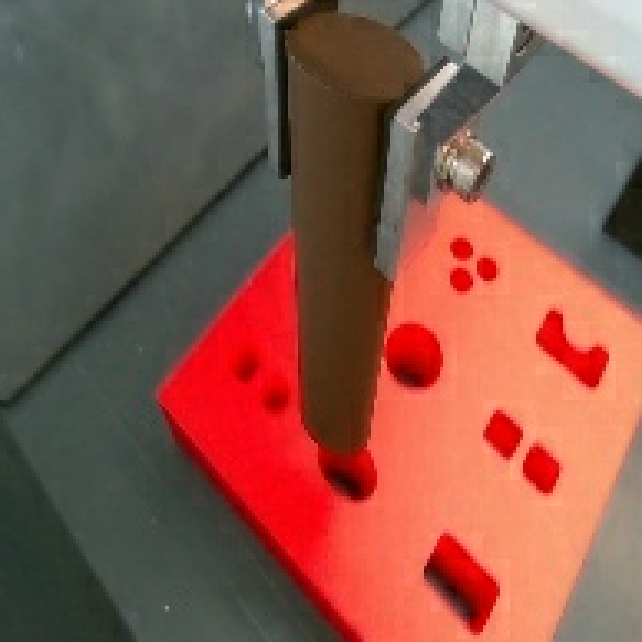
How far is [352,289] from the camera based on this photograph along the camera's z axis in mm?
158

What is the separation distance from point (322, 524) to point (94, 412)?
178 millimetres

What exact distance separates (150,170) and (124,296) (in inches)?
2.96

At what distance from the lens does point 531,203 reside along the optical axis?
43.9 cm

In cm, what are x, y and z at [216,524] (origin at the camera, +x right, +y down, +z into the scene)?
(-6.6, 9.6, 32.9)

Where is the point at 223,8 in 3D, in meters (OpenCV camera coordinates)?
(-0.080, -0.192, 0.415)

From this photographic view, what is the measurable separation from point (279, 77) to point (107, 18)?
11.69 inches

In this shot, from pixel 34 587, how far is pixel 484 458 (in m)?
0.242

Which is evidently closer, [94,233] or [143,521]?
[143,521]

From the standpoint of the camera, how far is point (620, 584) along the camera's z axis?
1.050 feet

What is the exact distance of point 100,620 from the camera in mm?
287

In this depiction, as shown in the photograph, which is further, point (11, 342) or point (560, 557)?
point (11, 342)

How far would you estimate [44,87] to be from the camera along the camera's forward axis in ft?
1.138

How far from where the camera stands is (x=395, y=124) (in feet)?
0.352

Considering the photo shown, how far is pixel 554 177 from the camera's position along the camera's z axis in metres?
0.452

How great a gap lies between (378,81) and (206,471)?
0.830ft

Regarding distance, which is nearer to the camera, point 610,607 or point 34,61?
point 610,607

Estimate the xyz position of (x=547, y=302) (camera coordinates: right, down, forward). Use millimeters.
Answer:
(148, -9, 339)

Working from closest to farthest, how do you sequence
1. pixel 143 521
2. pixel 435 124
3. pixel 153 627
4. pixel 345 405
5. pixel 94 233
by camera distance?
pixel 435 124, pixel 345 405, pixel 153 627, pixel 143 521, pixel 94 233

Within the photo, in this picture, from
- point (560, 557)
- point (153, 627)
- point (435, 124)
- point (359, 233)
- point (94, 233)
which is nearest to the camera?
point (435, 124)

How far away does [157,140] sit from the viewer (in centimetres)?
39.4

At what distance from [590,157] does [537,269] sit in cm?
17.1

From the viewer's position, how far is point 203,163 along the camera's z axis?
0.419 meters
